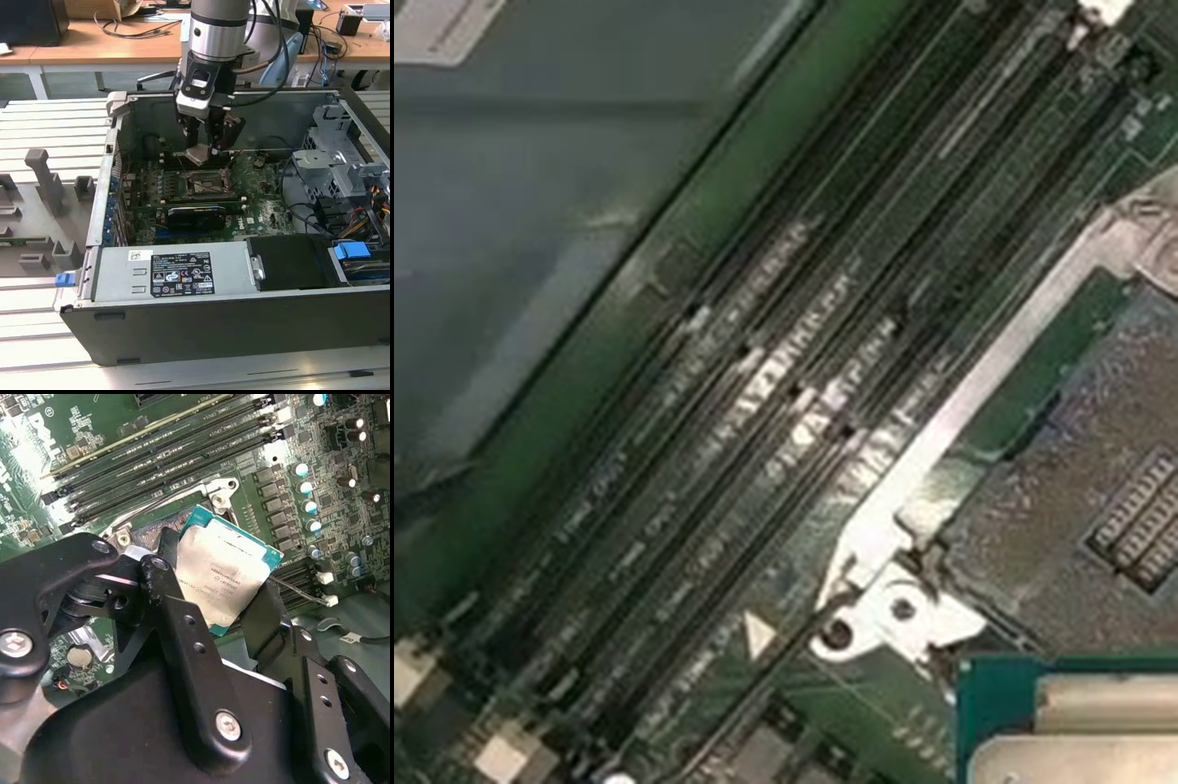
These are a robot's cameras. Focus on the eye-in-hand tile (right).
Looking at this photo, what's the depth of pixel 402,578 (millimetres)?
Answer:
257 millimetres
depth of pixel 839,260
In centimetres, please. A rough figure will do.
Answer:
23 centimetres
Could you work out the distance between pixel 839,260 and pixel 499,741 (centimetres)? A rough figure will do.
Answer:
9 centimetres
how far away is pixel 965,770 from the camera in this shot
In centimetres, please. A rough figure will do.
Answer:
15 centimetres
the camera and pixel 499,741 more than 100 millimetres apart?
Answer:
yes
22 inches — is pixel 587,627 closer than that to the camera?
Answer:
yes
